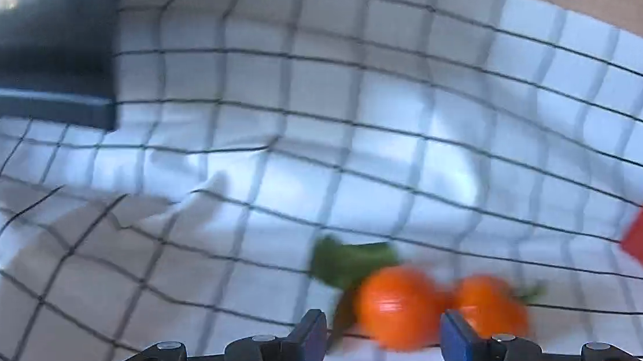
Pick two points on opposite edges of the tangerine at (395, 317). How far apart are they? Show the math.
Real size ≈ 4.5 cm
Opposite edges: (387, 348), (410, 266)
Apparent size = √((410 - 387)² + (348 - 266)²) = 85 px
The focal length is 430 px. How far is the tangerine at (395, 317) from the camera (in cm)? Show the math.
Distance = focal length × real size / apparent size = 430 × 4.5 / 85 = 22.8 cm
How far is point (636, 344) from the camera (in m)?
0.26
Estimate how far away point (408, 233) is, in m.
0.28
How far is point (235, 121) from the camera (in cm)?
27.4
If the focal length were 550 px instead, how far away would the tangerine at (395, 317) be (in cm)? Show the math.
Distance = focal length × real size / apparent size = 550 × 4.5 / 85 = 29.1 cm
